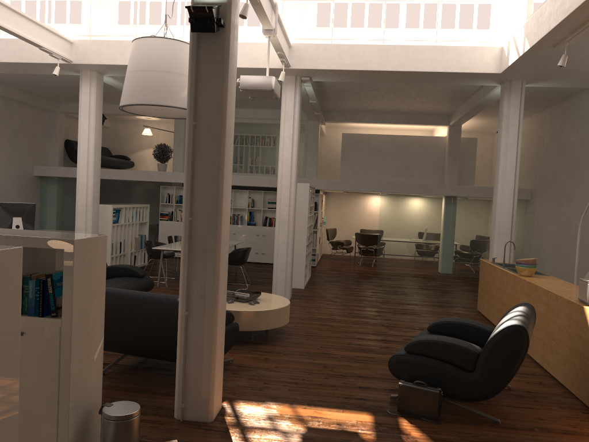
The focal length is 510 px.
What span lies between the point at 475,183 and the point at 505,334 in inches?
653

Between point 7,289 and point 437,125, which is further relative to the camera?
point 437,125

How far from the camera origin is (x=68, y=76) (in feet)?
46.1

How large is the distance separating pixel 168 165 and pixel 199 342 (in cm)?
1814

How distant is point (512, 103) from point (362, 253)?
8.81 metres

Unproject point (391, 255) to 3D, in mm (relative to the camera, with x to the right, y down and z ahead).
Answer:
(3227, 1159, 16985)

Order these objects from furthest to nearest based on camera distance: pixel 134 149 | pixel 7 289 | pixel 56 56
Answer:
pixel 134 149
pixel 56 56
pixel 7 289

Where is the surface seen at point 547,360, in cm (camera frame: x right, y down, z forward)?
(364, 201, 734)

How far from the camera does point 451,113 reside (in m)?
16.6

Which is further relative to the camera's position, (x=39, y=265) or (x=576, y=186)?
(x=576, y=186)

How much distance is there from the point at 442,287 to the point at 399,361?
9.06 metres

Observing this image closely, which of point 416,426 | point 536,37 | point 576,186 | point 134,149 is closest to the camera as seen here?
point 416,426

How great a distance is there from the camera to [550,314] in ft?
24.1

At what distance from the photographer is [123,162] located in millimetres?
21089

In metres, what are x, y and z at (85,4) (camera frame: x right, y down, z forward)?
(-4.95, -5.13, 12.11)

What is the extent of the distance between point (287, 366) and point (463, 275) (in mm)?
11219

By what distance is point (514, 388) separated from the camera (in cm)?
661

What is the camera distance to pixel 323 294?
12485 millimetres

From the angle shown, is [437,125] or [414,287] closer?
[414,287]

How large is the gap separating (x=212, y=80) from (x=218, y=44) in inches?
14.0

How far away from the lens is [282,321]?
8177 mm

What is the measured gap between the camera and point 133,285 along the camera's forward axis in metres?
9.48

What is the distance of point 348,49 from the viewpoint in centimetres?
1038
